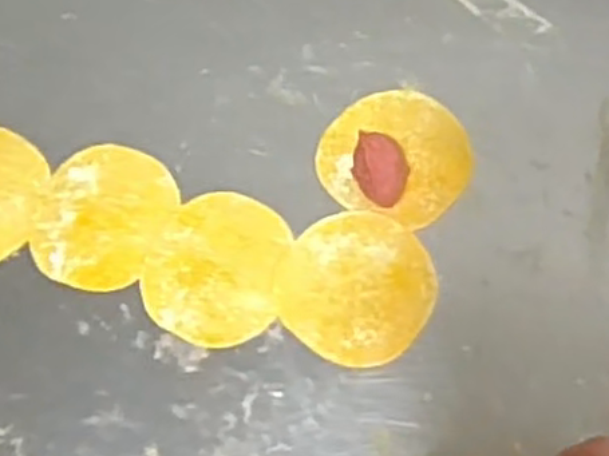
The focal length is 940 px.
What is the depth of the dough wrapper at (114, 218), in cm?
52.8
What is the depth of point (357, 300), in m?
0.504
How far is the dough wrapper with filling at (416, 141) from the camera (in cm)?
52.6
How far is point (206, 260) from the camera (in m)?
0.511
